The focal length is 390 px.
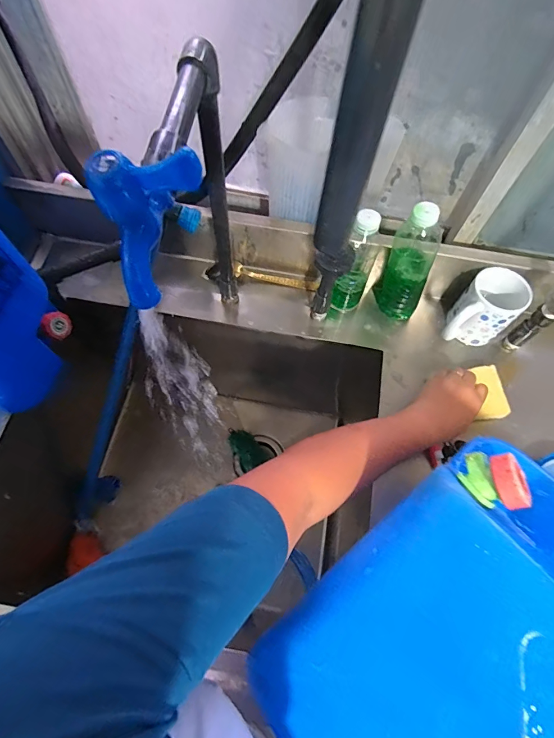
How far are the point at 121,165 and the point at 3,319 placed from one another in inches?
13.13

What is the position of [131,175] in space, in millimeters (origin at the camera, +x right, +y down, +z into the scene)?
(-78, -103, 208)

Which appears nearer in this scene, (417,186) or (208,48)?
(208,48)

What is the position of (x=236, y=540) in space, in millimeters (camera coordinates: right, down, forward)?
(-27, 113, 258)

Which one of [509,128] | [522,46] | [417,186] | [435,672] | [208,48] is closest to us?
[435,672]

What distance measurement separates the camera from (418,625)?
0.935 feet

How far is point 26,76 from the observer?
0.607m

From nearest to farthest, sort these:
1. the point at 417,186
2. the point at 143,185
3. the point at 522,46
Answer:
the point at 143,185, the point at 522,46, the point at 417,186

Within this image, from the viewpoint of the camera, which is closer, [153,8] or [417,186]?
[153,8]

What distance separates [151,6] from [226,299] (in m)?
0.393

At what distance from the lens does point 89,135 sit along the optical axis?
2.181 feet

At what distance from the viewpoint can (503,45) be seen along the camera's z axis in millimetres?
478

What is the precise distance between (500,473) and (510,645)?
111 millimetres

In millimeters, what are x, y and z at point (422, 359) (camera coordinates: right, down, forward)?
(242, -16, 647)

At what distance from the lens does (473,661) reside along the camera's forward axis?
26.4 centimetres

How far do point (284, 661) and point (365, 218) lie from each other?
1.589ft

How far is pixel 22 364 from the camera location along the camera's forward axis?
0.499 m

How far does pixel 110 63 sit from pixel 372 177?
0.412 m

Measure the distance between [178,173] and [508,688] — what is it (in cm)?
37.0

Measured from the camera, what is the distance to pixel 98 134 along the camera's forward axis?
0.655 meters

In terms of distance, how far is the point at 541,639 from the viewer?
250 mm

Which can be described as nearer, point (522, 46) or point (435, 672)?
point (435, 672)

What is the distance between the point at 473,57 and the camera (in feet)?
1.619
